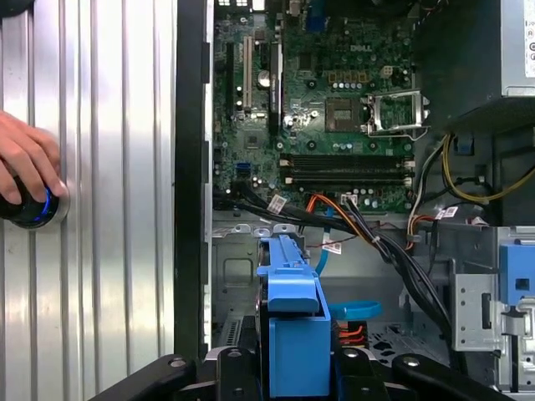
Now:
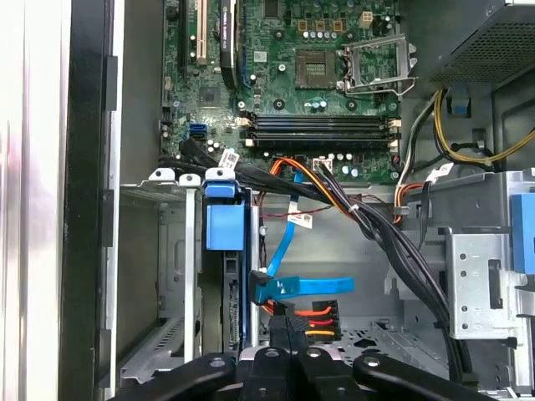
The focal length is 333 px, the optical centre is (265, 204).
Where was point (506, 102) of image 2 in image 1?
[505, 143]
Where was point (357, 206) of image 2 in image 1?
[378, 238]
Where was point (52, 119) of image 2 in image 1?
[117, 154]
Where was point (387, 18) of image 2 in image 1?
[405, 72]
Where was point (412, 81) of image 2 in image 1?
[425, 129]
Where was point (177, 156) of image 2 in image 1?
[227, 191]
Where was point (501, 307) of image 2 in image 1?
[490, 327]
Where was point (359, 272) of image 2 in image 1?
[376, 285]
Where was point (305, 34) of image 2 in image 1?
[334, 85]
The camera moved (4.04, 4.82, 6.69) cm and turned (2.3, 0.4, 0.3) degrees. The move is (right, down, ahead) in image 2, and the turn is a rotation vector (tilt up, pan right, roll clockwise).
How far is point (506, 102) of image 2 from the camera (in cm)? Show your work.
Match in image 1: (505, 143)
Lens distortion: small
Without the rotation = (505, 143) rotated by (-2.3, -0.4, -0.3) degrees = (500, 156)
Disparity in y = 156 - 102 = 54 px
Pixels from centre = 156 - 204 = -48 px
Depth = (focal length * move down - pixels from centre * move ahead) / disparity = (333 * 4.82 - (-48) * 6.69) / 54 = (1605.06 - (-321.12)) / 54 = 1926.18 / 54 = 35.7 cm
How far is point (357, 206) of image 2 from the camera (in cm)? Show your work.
Match in image 1: (378, 238)
Lens distortion: small
Without the rotation = (378, 238) rotated by (-2.3, -0.4, -0.3) degrees = (376, 251)
Disparity in y = 251 - 206 = 45 px
Pixels from centre = 251 - 204 = 47 px
Depth = (focal length * move down - pixels from centre * move ahead) / disparity = (333 * 4.82 - 47 * 6.69) / 45 = (1605.06 - 314.43) / 45 = 1290.63 / 45 = 28.7 cm
